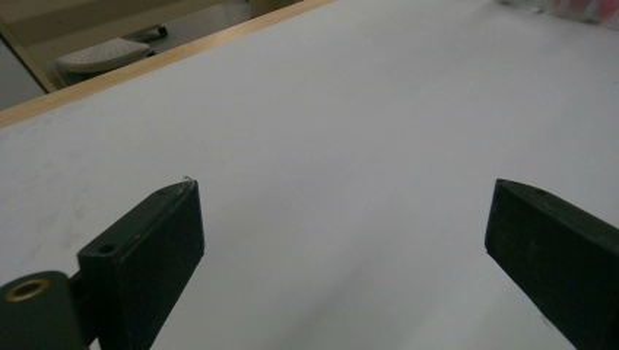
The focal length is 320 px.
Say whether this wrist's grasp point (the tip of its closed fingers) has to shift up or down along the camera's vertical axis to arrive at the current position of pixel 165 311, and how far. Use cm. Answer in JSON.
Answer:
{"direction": "down", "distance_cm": 2.5}

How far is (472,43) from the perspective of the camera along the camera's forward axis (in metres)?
0.328

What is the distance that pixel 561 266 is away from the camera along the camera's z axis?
0.221 ft

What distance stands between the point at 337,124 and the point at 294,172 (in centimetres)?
6.0

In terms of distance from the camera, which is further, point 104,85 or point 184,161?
point 104,85

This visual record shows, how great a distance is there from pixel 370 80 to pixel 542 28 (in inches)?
8.33

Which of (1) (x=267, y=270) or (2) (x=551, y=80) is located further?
(2) (x=551, y=80)

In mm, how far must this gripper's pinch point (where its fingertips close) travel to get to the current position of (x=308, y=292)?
73

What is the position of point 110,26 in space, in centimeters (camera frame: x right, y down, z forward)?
(-73.3, -54.4, 115.3)

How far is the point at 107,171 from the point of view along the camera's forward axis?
239 mm

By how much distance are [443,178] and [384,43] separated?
0.201 metres

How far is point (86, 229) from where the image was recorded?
0.203m

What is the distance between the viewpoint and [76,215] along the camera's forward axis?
0.694ft

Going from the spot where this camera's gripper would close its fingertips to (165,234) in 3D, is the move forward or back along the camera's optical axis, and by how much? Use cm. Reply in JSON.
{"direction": "back", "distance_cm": 3.9}

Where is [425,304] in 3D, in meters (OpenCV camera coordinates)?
(0.056, 0.063, 0.154)

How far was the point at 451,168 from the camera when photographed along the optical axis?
0.697ft

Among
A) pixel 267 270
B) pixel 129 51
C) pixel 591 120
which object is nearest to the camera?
pixel 267 270

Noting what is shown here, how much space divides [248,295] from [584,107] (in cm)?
28.1

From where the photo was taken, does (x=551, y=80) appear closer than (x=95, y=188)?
No

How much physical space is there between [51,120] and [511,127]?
39.6 cm

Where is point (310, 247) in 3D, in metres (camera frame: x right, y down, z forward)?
(0.000, 0.041, 0.181)

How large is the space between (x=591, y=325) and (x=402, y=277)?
0.106m

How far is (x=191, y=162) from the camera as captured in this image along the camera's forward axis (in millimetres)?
238

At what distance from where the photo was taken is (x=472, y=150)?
0.221 meters

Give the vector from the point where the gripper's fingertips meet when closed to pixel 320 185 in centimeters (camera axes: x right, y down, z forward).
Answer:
(-0.3, 0.0, 9.8)

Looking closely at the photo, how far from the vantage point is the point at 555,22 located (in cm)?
34.5

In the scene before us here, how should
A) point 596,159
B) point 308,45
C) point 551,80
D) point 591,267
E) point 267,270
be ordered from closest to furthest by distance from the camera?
point 591,267, point 267,270, point 596,159, point 551,80, point 308,45
